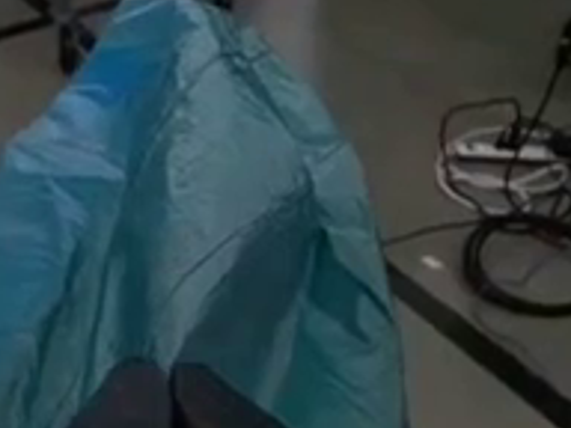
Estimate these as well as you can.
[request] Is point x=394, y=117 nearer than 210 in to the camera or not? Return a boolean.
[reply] True
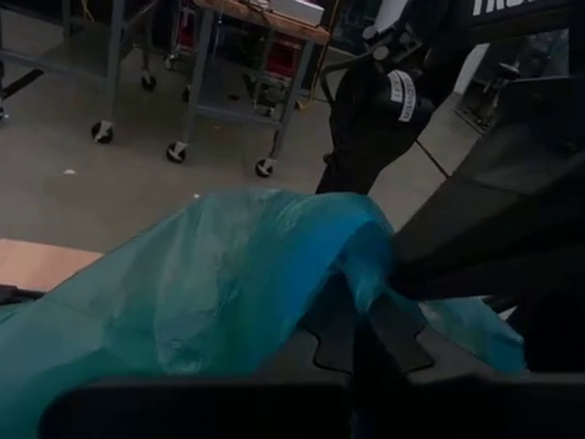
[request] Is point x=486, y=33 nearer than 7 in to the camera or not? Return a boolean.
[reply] False
